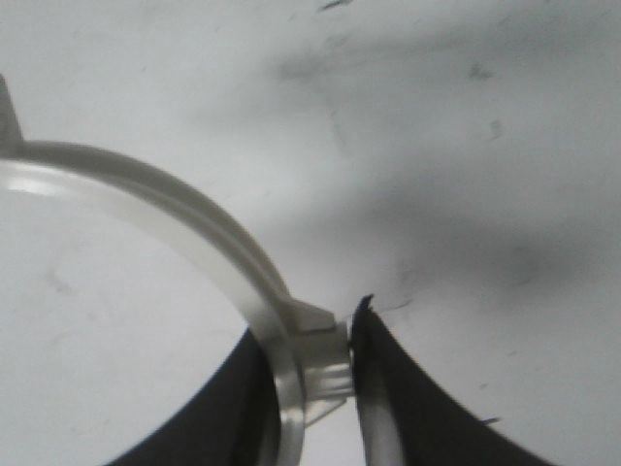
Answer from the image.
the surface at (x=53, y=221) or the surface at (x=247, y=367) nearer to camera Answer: The surface at (x=247, y=367).
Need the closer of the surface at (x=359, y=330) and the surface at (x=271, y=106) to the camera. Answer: The surface at (x=359, y=330).
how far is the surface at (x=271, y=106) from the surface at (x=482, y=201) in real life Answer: 4.2 in.
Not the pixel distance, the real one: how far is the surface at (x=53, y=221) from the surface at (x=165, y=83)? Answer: 3.5 in.
